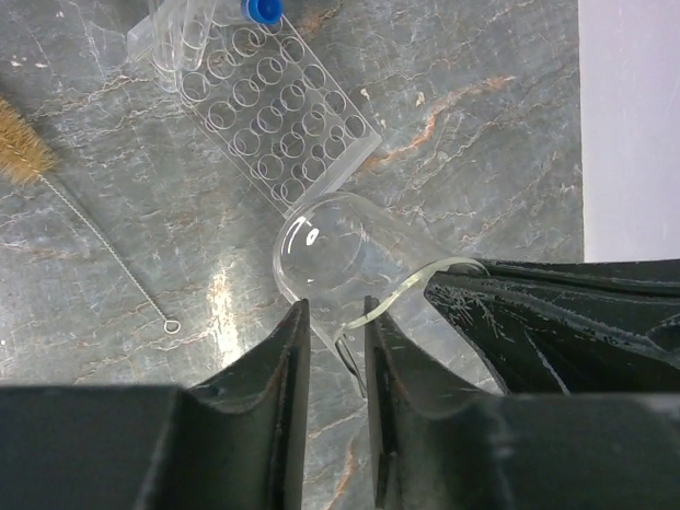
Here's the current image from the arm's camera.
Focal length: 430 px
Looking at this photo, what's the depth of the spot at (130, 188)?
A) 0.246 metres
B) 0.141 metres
A
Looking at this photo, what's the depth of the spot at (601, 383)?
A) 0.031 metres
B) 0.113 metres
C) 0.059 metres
B
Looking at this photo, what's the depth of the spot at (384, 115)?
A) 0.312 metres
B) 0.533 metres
A
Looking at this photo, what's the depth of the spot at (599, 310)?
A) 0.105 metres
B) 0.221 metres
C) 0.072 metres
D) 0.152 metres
A
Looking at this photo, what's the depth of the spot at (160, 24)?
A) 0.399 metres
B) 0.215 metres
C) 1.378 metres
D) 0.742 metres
B
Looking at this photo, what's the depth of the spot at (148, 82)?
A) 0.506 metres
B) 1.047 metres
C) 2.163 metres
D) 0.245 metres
D
